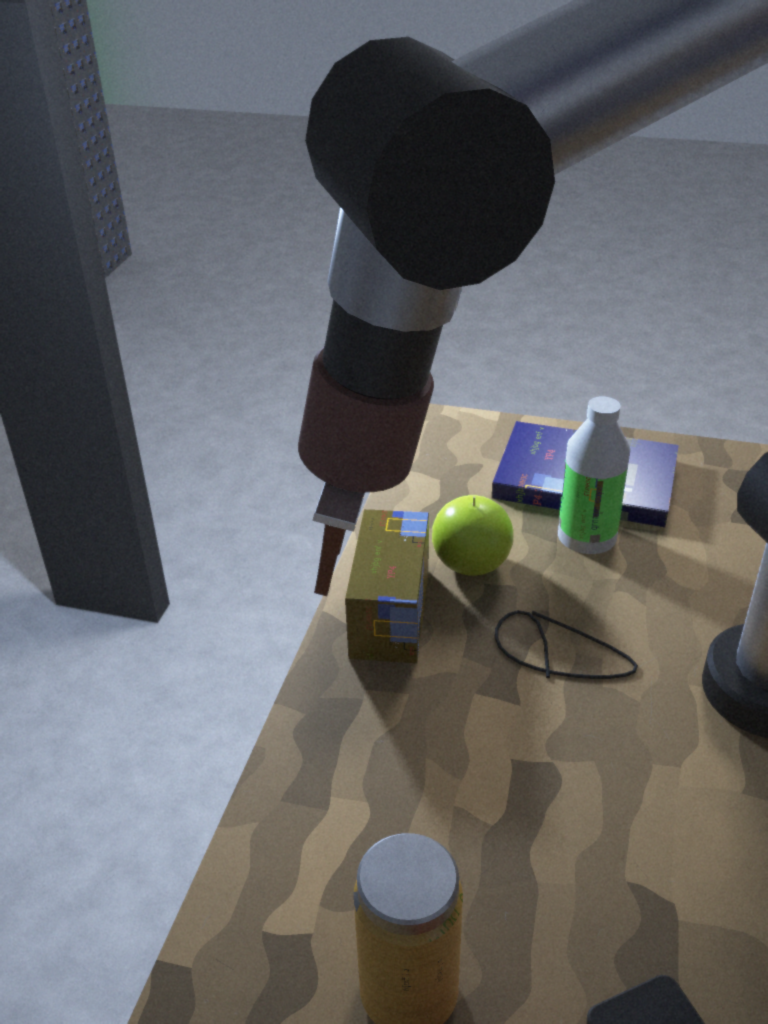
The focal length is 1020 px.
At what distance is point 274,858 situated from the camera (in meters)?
0.773

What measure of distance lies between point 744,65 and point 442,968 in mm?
523

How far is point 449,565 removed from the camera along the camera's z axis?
1.000 m

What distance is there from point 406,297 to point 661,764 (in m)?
0.520

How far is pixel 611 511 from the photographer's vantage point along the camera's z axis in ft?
3.337

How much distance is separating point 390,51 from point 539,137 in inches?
3.28

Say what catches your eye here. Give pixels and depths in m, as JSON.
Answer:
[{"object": "box", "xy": [388, 586], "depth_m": 0.901}]

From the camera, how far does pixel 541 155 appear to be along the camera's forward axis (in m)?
0.430

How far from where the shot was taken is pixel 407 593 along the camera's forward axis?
893mm

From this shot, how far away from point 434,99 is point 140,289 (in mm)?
3510

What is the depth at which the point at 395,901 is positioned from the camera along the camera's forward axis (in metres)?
0.594

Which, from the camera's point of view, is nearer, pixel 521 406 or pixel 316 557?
pixel 316 557

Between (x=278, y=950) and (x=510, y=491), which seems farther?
(x=510, y=491)

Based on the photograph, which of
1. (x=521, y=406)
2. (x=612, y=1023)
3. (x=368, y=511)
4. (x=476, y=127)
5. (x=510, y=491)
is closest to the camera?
(x=476, y=127)

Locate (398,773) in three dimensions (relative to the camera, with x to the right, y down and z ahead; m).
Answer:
(0.012, 0.213, 0.833)

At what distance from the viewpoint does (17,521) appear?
2650mm

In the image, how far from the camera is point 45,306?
187.7 centimetres

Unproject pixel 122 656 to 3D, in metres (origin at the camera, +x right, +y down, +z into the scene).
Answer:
(-0.576, 0.319, 2.257)
